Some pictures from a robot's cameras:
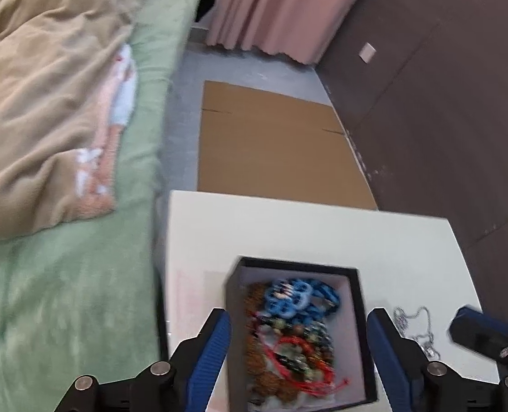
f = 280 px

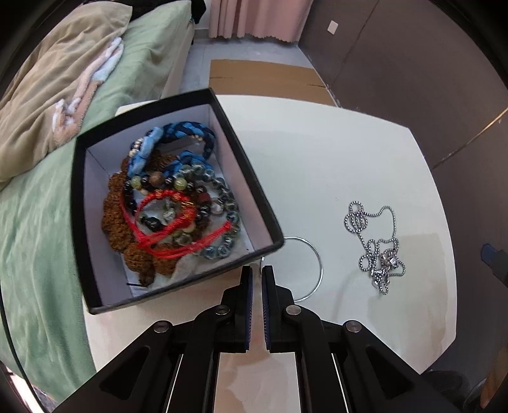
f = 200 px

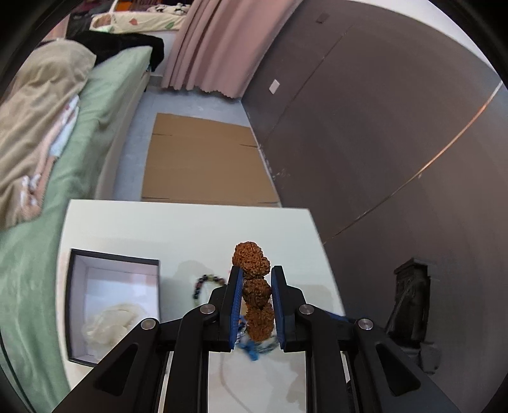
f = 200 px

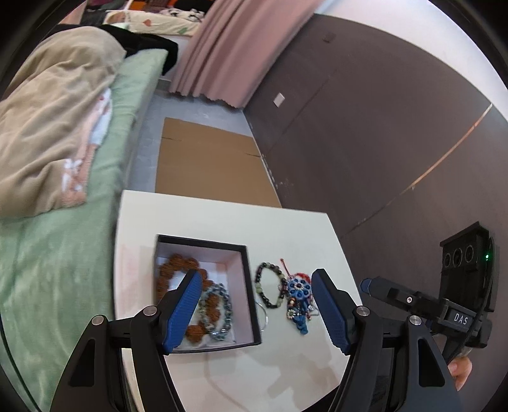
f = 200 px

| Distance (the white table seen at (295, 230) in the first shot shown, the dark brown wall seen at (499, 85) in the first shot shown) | 80.3 cm. |
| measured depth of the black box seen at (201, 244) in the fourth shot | 20.7 cm. |
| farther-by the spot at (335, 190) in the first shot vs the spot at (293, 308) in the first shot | 82.1 cm. |
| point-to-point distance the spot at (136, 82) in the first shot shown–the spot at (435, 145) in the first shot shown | 87.7 cm. |
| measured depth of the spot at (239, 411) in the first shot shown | 14.7 cm. |
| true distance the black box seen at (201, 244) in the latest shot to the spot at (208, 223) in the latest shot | 8.4 cm. |
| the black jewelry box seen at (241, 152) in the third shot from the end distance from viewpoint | 9.8 cm. |
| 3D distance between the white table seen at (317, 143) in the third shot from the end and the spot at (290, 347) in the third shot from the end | 18.2 cm. |
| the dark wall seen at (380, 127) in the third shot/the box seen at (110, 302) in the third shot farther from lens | The dark wall. |
